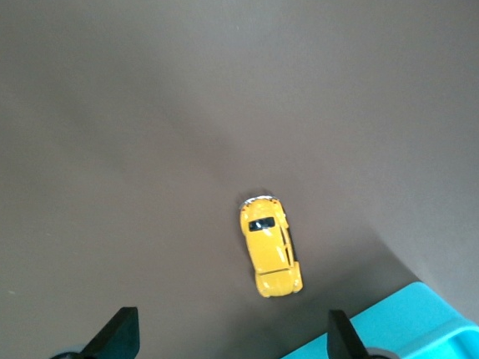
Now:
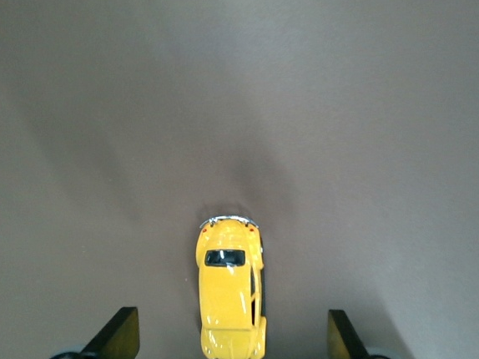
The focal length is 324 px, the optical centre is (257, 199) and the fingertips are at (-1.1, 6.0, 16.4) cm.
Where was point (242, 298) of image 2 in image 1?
[279, 250]
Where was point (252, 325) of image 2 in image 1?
[289, 265]
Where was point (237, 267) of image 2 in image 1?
[270, 228]
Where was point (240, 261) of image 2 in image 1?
[272, 224]
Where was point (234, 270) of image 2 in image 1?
[269, 231]
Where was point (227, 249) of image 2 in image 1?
[261, 218]
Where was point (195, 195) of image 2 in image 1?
[231, 187]
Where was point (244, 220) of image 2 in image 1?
[268, 197]
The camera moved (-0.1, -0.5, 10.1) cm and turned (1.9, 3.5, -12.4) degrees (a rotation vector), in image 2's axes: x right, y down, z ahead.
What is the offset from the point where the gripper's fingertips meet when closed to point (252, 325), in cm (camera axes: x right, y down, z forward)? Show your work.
Match in image 1: (289, 265)
Lens distortion: small
With the camera's turn undone = (289, 265) rotated by (-1.9, -3.5, 12.4) degrees = (253, 279)
Shift in y = 279 − 325 = -46 px
Pixels from centre = 279 − 199 = 80 px
Depth = (focal length × move down − pixels from centre × move ahead) / shift = (324 × (-0.5) − 80 × 10.1) / (-46) = (-162 − 808) / (-46) = -970 / (-46) = 21.1 cm
Right of the camera = (x − centre x) × depth / focal length = (252 − 257) × 21.1 / 324 = -0.3 cm
Down from the camera = (y − centre y) × depth / focal length = (325 − 199) × 21.1 / 324 = 8.2 cm
Offset = (right, down, depth) − fingertips = (-0.3, 8.2, 21.1) − (-1.1, 6.0, 16.4) = (0.8, 2.2, 4.7) cm
Between the fingers? no
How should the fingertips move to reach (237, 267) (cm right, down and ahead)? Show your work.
Match in image 1: (270, 228)
Lens distortion: small
With the camera's turn undone = (270, 228) rotated by (-1.9, -3.5, 12.4) degrees = (243, 239)
Shift in y = 239 − 267 = -28 px
Pixels from centre = 239 − 199 = 40 px
Depth = (focal length × move down − pixels from centre × move ahead) / shift = (324 × (-0.5) − 40 × 10.1) / (-28) = (-162 − 404) / (-28) = -566 / (-28) = 20.2 cm
Right of the camera = (x − centre x) × depth / focal length = (237 − 257) × 20.2 / 324 = -1.2 cm
Down from the camera = (y − centre y) × depth / focal length = (267 − 199) × 20.2 / 324 = 4.2 cm
Offset = (right, down, depth) − fingertips = (-1.2, 4.2, 20.2) − (-1.1, 6.0, 16.4) = (-0.1, -1.8, 3.8) cm
Between the fingers? no
